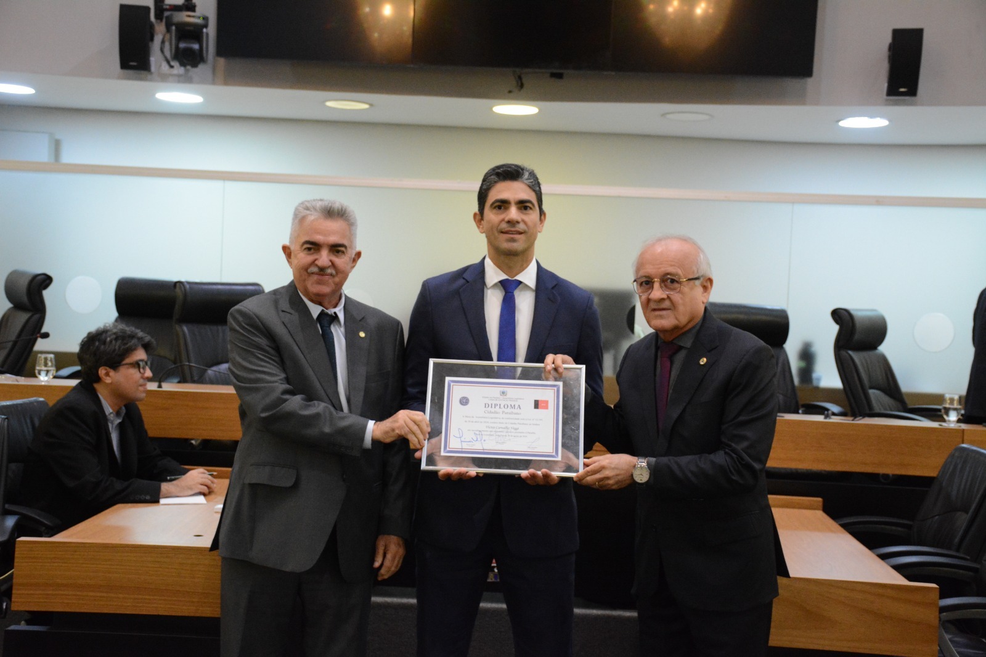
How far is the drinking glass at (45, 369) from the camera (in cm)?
369.9
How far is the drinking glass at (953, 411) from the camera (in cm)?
352.7
